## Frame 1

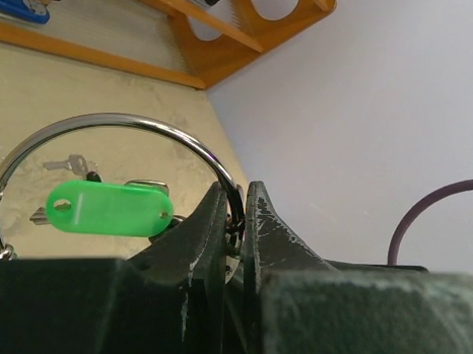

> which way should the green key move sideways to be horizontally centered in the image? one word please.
right
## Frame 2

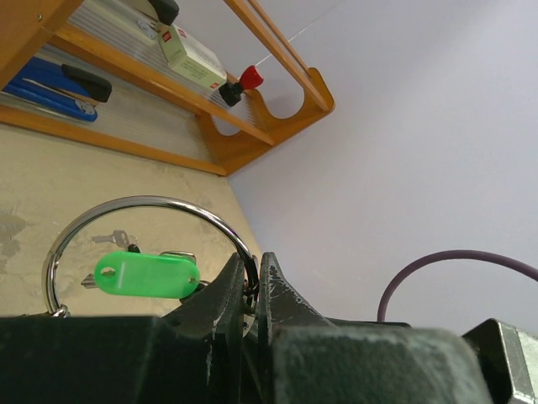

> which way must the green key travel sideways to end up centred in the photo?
right
